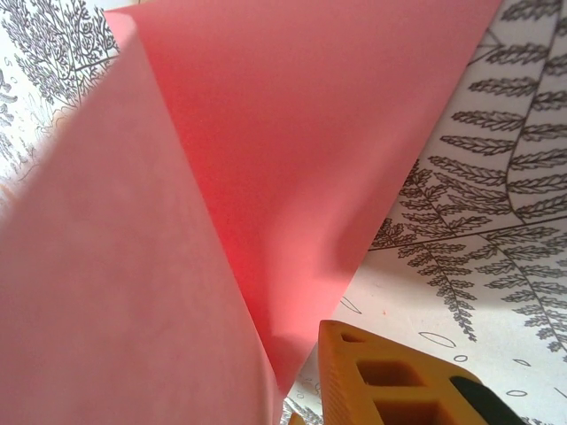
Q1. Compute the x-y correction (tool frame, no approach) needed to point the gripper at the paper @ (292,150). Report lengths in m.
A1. 0.001m right and 0.049m up, roughly.

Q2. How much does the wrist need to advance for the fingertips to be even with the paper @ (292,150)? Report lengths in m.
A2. 0.012m along the approach axis.

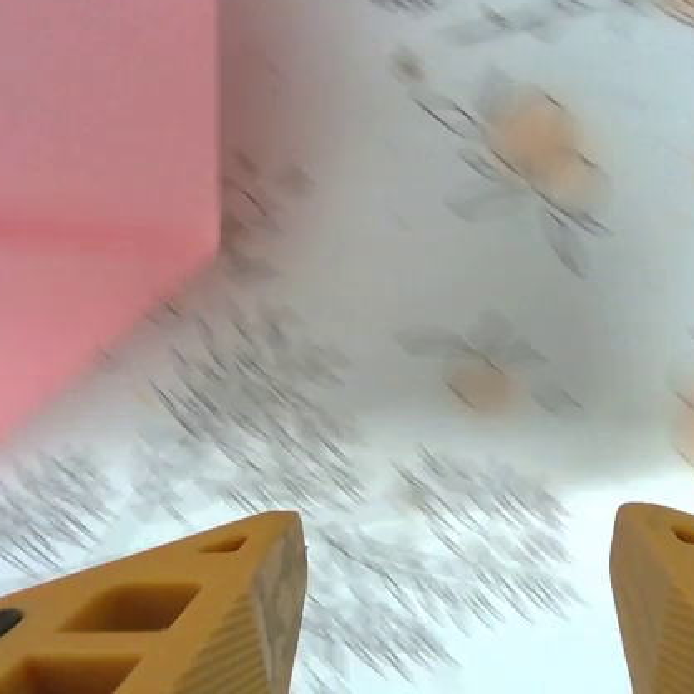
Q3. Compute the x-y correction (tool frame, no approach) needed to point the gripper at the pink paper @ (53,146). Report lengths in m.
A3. 0.070m left and 0.047m up, roughly.

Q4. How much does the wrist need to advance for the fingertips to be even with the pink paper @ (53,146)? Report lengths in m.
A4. 0.041m along the approach axis.

